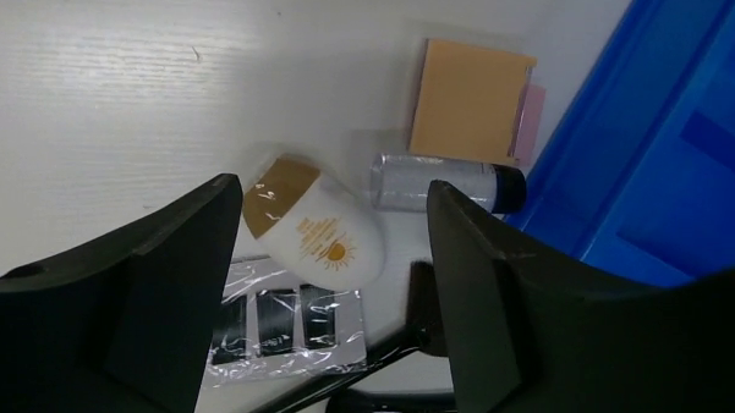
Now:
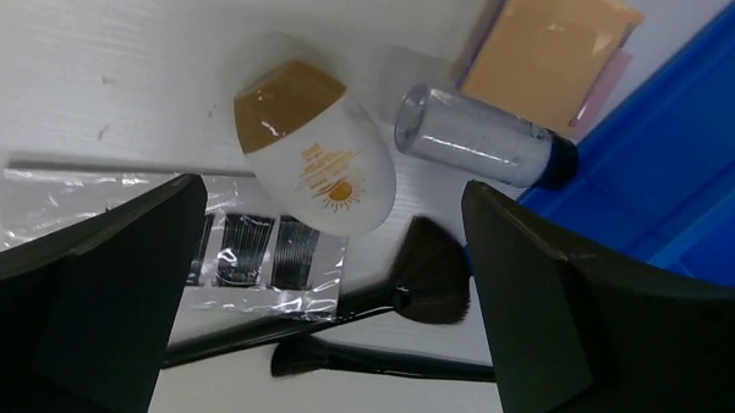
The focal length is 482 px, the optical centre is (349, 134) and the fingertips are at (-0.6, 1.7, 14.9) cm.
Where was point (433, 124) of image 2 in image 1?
[390, 181]
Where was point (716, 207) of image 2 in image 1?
[625, 190]
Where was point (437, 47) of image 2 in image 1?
[385, 121]
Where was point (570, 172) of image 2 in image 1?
[522, 194]
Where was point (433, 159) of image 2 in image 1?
[401, 209]
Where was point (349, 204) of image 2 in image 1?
[346, 262]
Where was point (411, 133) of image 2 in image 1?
[379, 193]
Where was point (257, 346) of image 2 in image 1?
[310, 405]
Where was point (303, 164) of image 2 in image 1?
[300, 236]
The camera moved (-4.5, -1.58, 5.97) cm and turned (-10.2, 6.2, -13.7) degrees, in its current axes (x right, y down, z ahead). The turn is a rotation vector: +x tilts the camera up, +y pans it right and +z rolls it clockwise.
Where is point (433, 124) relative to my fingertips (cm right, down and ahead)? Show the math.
Match in image 1: (390, 181)
Lens distortion: small
Without the rotation = (390, 181) rotated by (10.2, -6.2, 13.7) degrees = (336, 98)
Disparity in x = 336 - 433 = -97 px
Pixels from centre = 336 - 349 = -13 px
Depth = (focal length · move right - pixels from centre · move ahead) / disparity = (482 · (-4.5) - (-13) · 5.97) / (-97) = (-2169 - (-77.61)) / (-97) = -2091.39 / (-97) = 21.6 cm
Right of the camera = (x - centre x) · depth / focal length = (433 - 349) · 21.6 / 482 = 3.8 cm
Down from the camera = (y - centre y) · depth / focal length = (124 - 134) · 21.6 / 482 = -0.4 cm
Offset = (right, down, depth) - fingertips = (3.8, -0.4, 21.6) - (-0.6, 1.7, 14.9) = (4.4, -2.1, 6.7) cm
Would the fingertips close on that exact spot? no
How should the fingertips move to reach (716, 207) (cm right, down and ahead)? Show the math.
Match in image 1: (625, 190)
Lens distortion: small
Without the rotation = (625, 190) rotated by (10.2, -6.2, 13.7) degrees = (547, 158)
Disparity in x = 547 - 716 = -169 px
Pixels from centre = 547 - 349 = 198 px
Depth = (focal length · move right - pixels from centre · move ahead) / disparity = (482 · (-4.5) - 198 · 5.97) / (-169) = (-2169 - 1182.06) / (-169) = -3351.06 / (-169) = 19.8 cm
Right of the camera ≈ 15.3 cm
Down from the camera ≈ 3.0 cm
Offset = (right, down, depth) - fingertips = (15.3, 3.0, 19.8) - (-0.6, 1.7, 14.9) = (15.9, 1.3, 4.9) cm
Would the fingertips close on that exact spot? no
